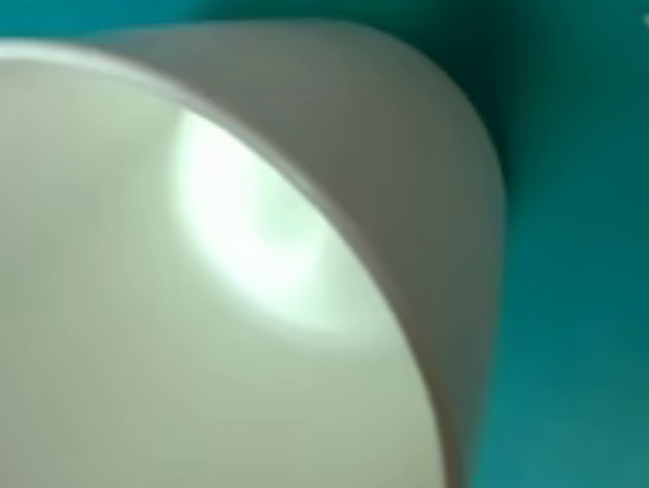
camera depth of pixel (348, 321) (inches) = 7.1
camera depth of pixel (469, 15) (inches) = 6.4
camera depth of pixel (455, 45) (inches) = 6.5
camera depth of pixel (237, 355) (inches) = 7.0
camera depth of pixel (274, 267) (inches) = 7.2
camera depth of pixel (465, 82) (inches) = 6.6
